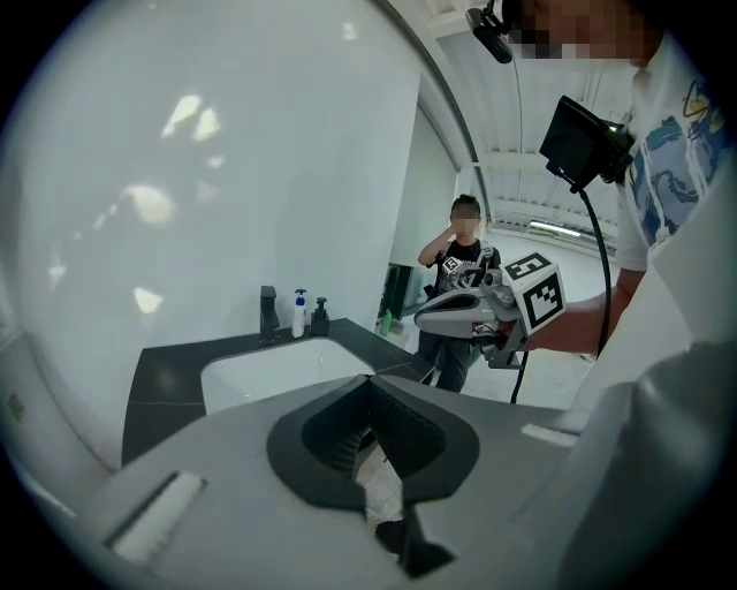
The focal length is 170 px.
Next, the distance between the spot at pixel column 310, row 229 and the spot at pixel column 405, row 202.
[A] 102.7 centimeters
[B] 61.2 centimeters
Answer:
[A] 102.7 centimeters
camera to the spot at pixel column 473, row 406 distance pls
[A] 3.5 centimeters
[B] 6.2 centimeters
[C] 11.0 centimeters
Answer:
[B] 6.2 centimeters
is the spot at pixel column 405, row 202 behind the spot at pixel column 310, row 229 depth-wise
[A] No
[B] Yes
Answer:
[B] Yes
What's the camera's distance to the spot at pixel column 507, row 205?
[A] 296.8 centimeters
[B] 155.9 centimeters
Answer:
[A] 296.8 centimeters
For the spot at pixel column 395, row 302 and the spot at pixel column 336, row 181, which is farther from the camera?
[A] the spot at pixel column 395, row 302
[B] the spot at pixel column 336, row 181
Answer:
[A] the spot at pixel column 395, row 302
What distance separates the spot at pixel column 507, row 205 from the spot at pixel column 341, row 331?
[A] 437.8 centimeters
[B] 848.2 centimeters
Answer:
[A] 437.8 centimeters
